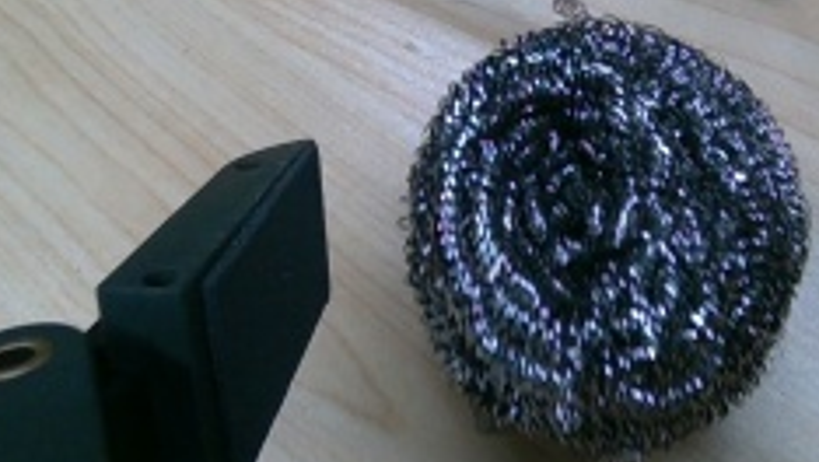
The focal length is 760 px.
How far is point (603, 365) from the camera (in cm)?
10.2
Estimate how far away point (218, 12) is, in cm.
16.9
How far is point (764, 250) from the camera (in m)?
0.110
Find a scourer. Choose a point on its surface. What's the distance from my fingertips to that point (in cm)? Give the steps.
Where the fingertips would meet: pixel (584, 208), depth ≈ 11.2 cm
Scourer: pixel (610, 239), depth ≈ 10.8 cm
Ahead = object depth - fingertip depth = 10.8 - 11.2 = -0.4 cm
Right of the fingertips ≈ 0.3 cm
Down from the fingertips ≈ 0.4 cm
Distance = √(ahead² + right² + down²) = √((-0.4)² + 0.3² + 0.4²) = 0.6 cm
